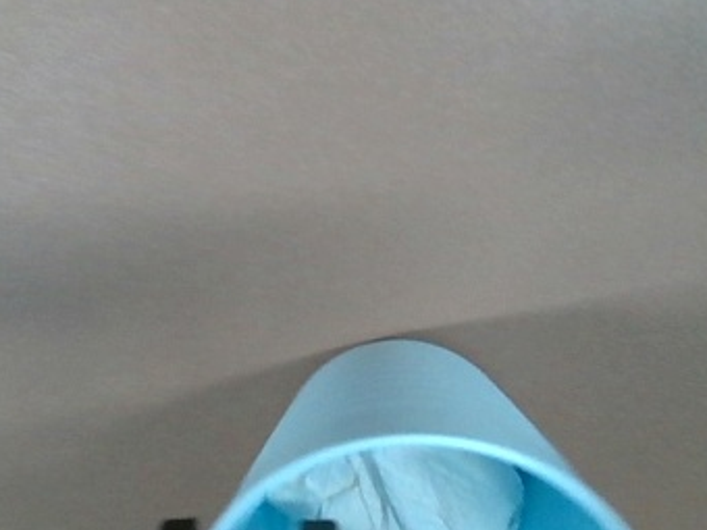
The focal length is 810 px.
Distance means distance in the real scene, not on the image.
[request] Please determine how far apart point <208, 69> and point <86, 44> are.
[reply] Roughly 3.1 cm.
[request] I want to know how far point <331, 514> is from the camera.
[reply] Around 18.6 cm.
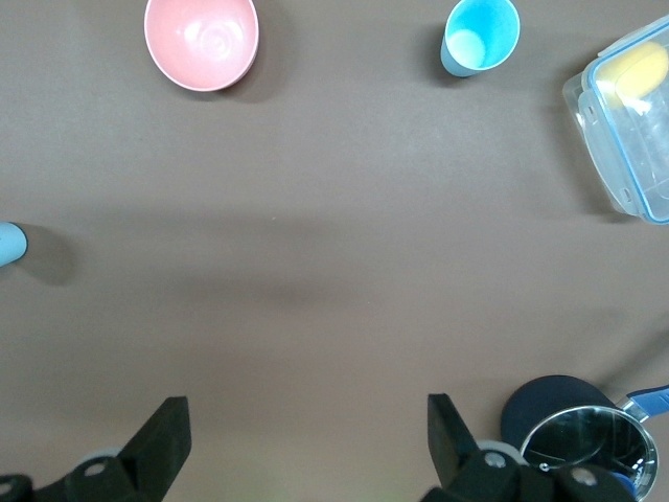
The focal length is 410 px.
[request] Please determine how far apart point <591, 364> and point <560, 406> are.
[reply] Roughly 10.8 cm.
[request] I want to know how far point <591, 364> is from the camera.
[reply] Around 57.9 cm.
